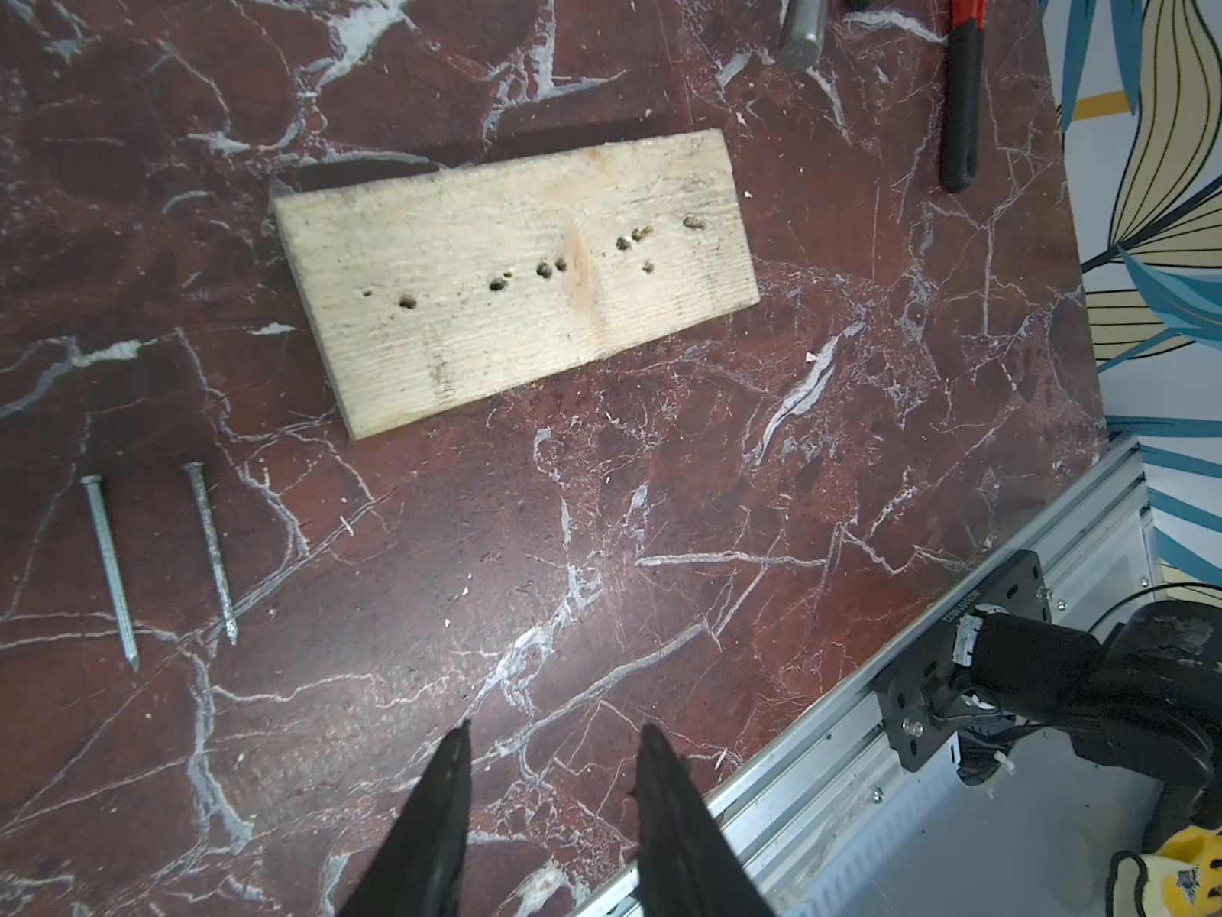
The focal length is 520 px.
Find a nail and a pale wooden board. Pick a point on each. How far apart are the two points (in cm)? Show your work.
Nail: at (92, 479), depth ≈ 17.8 cm
Pale wooden board: at (423, 237), depth ≈ 19.0 cm
Gap in the image plane ≈ 14.0 cm
Depth gap = 19.0 − 17.8 = 1.2 cm
Total distance = √(gap in the image plane² + depth gap²) = √(14.0² + 1.2²) = 14.1 cm
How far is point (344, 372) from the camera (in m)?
0.180
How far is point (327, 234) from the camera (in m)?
0.176
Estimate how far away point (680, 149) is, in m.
0.236
